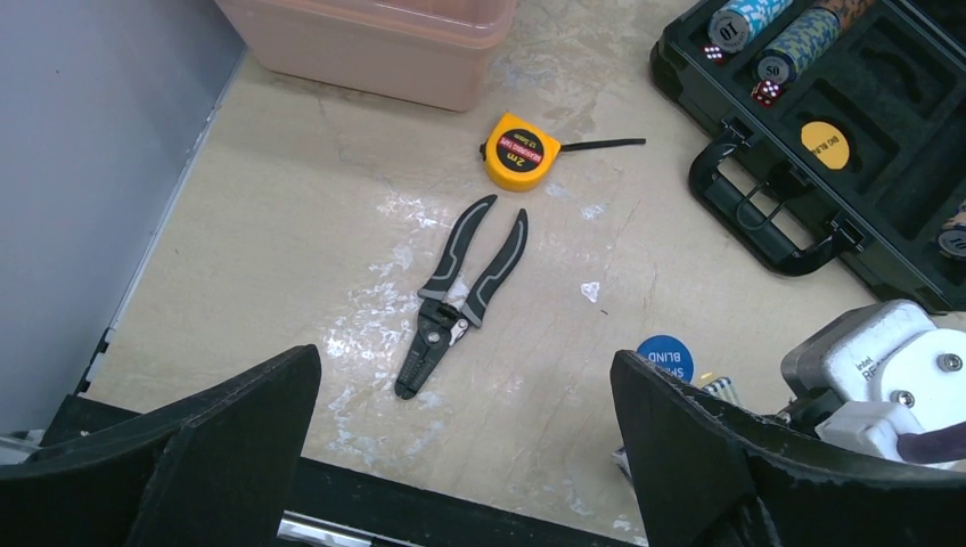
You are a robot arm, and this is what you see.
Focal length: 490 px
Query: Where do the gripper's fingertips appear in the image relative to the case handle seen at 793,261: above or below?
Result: In the image, the gripper's fingertips are below the case handle seen at 793,261.
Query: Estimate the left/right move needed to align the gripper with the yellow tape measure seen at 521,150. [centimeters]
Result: 3.4 cm to the right, approximately.
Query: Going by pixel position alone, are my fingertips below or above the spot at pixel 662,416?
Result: In the image, the fingertips are above the spot at pixel 662,416.
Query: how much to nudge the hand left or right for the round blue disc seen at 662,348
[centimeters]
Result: My estimate is 14.8 cm to the right.
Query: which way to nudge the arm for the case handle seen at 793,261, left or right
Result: Right, as far as I can tell.
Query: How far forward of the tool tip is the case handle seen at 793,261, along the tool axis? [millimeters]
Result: 204 mm.
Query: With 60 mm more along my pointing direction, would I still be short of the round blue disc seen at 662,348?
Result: Yes.
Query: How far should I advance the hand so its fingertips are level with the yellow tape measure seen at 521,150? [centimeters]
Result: Something like 26.9 cm.
